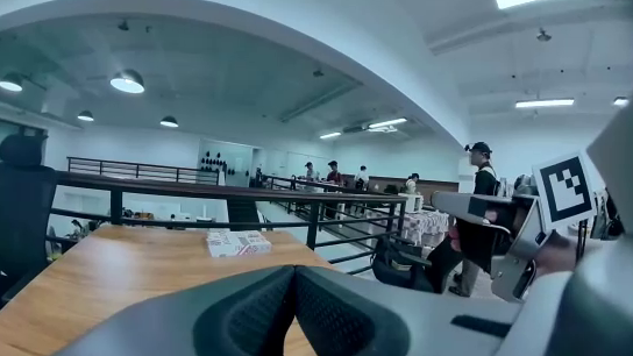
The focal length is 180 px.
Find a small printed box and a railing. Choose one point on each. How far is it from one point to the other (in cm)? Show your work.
Small printed box: at (237, 243), depth ≈ 72.1 cm
Railing: at (156, 186), depth ≈ 85.1 cm
Gap in the image plane ≈ 59.9 cm
Depth gap = 85.1 − 72.1 = 13.0 cm
Distance = √(gap in the image plane² + depth gap²) = √(59.9² + 13.0²) = 61.3 cm
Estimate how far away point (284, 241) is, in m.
0.926
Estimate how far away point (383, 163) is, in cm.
701.4
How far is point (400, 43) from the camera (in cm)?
241.4
